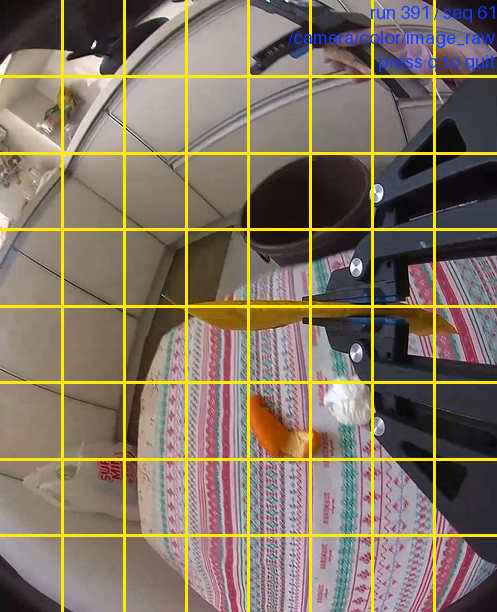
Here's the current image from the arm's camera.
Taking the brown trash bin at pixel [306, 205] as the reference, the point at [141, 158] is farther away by 0.117 m.
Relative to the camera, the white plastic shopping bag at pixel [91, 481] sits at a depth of 0.456 m.
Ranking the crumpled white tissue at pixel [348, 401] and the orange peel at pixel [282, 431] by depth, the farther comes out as the orange peel.
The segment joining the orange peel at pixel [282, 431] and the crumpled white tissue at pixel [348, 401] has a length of 0.087 m.
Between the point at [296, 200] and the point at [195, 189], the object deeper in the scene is the point at [195, 189].
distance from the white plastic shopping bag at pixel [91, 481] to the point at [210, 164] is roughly 1.108 m
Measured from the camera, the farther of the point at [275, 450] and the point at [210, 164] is the point at [210, 164].
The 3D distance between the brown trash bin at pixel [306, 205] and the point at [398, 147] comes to 0.384 m.
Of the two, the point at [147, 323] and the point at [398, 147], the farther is the point at [147, 323].
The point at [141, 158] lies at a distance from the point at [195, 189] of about 0.247 m.
